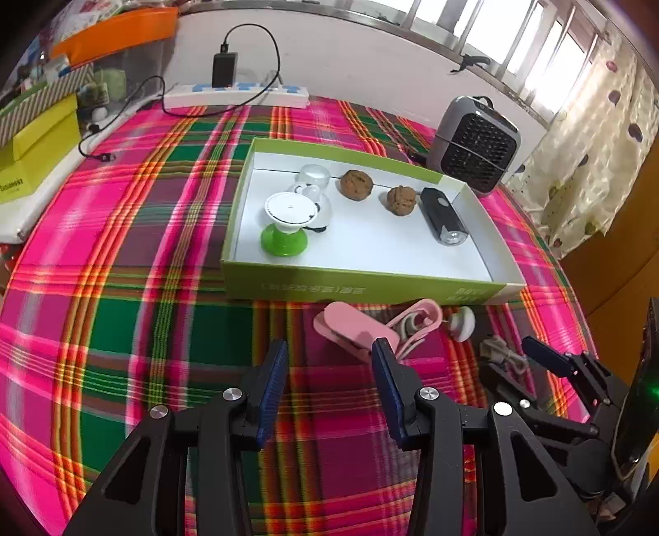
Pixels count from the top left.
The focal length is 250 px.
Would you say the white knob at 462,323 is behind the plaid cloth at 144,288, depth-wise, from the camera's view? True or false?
true
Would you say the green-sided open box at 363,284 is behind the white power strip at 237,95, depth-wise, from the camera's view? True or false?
false
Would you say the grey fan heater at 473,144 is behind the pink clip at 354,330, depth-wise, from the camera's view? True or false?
true
